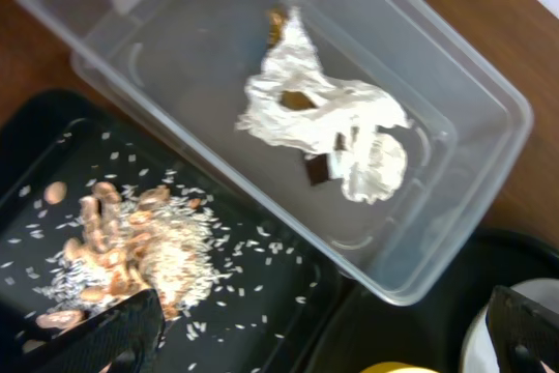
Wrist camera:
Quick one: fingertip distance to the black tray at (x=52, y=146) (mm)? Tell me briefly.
My estimate: 292 mm.

